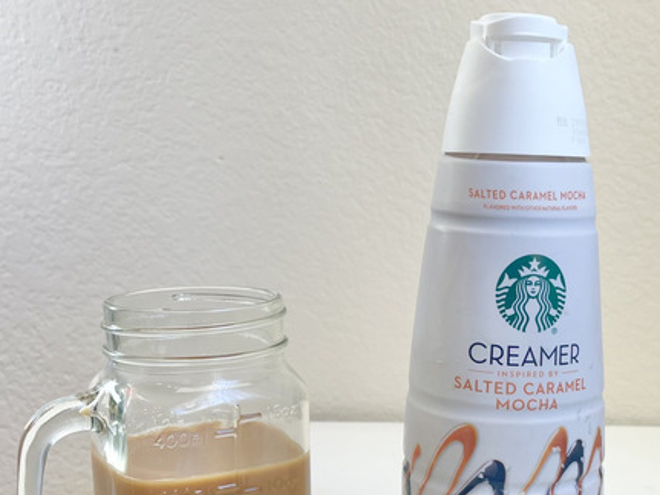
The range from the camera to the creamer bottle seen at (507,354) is 46 cm.
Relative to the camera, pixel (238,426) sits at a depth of 49 cm.
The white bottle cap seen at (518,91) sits 45 cm from the camera.
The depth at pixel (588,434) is 48 cm.
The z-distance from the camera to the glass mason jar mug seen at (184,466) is 47 cm.
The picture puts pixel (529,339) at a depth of 46 cm.
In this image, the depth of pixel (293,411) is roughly 51 cm.
